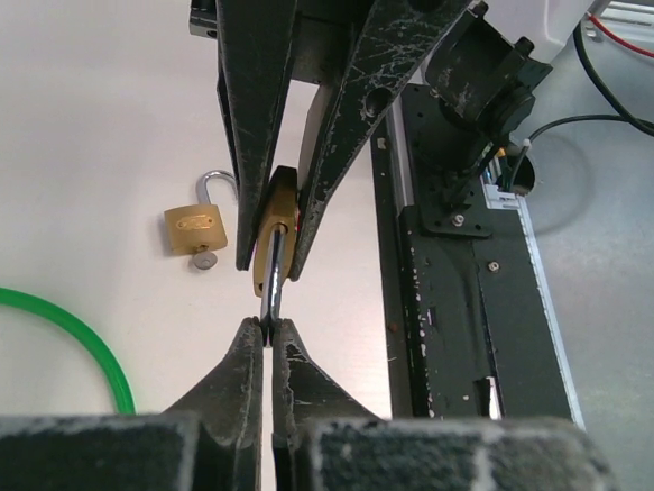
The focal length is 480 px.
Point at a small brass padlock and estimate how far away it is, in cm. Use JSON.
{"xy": [194, 221], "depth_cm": 41.2}
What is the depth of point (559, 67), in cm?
60.2
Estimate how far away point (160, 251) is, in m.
0.41
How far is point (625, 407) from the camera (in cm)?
39.5
